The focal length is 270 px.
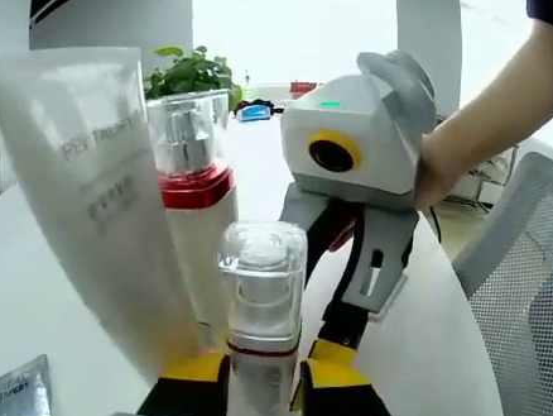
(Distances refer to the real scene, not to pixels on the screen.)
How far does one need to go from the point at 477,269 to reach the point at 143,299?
0.314m

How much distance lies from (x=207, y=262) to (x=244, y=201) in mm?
270

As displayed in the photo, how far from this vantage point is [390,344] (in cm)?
17.3

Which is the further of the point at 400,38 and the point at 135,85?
the point at 400,38

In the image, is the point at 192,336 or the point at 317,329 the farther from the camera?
the point at 317,329

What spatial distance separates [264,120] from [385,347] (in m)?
1.082

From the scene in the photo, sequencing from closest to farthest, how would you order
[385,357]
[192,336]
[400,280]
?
1. [192,336]
2. [400,280]
3. [385,357]

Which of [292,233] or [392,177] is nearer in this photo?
[292,233]

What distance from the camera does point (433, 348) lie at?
0.538 ft

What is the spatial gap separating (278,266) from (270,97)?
2385 mm

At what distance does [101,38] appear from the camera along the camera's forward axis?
1946mm

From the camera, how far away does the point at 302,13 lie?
187.0 cm

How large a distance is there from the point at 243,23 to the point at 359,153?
249.4 centimetres

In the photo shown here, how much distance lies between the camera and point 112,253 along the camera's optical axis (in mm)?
64

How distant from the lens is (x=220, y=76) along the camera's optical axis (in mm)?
797

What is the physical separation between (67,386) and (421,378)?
267mm

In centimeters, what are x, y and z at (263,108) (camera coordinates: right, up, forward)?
(-5.7, 46.0, 116.4)

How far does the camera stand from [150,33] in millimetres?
1976

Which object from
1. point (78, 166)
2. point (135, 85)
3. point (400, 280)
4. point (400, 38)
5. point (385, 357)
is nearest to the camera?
point (78, 166)

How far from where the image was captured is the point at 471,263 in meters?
0.238

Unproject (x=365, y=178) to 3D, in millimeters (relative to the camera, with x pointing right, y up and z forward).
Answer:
(47, 16, 134)

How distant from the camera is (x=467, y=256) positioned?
24.4 cm

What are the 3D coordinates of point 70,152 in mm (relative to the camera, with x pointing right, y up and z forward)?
(-49, 15, 49)
